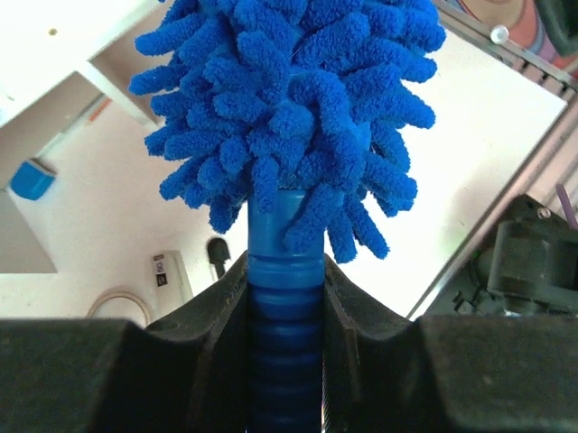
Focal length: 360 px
From where the picture was taken, point <228, 318> is about 79 mm away.
From the viewpoint of this photo, point <172, 103> is 103 mm away.
In this image, the depth of point <413, 122> is roughly 105 mm.
Seen from the camera, point <199, 205> lies at a depth of 112 mm.
The estimated depth of point <495, 150> from the camera is 454 mm.
Measured in 3D, the distance from point <228, 318> to point <122, 266> is 451 mm.
From the lens, point <270, 222> is about 105 mm away.
The segment joining point <495, 150> and point <199, 205> has a length of 459 mm.
